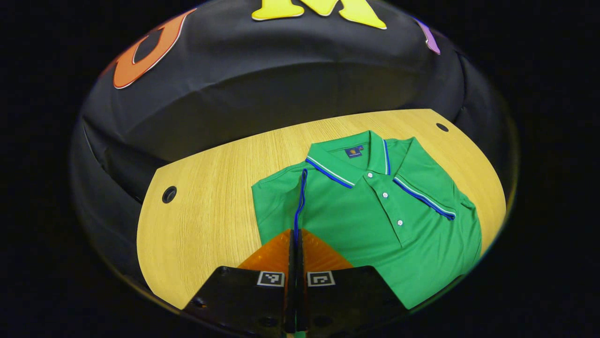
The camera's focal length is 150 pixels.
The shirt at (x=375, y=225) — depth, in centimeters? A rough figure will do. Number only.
17
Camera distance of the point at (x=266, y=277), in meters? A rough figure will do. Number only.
0.06
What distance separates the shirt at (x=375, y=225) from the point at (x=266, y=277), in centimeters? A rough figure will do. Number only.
16
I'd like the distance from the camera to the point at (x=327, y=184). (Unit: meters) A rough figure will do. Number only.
0.23
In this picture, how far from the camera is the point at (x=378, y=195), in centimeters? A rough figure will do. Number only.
20
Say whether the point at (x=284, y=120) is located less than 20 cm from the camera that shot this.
nope
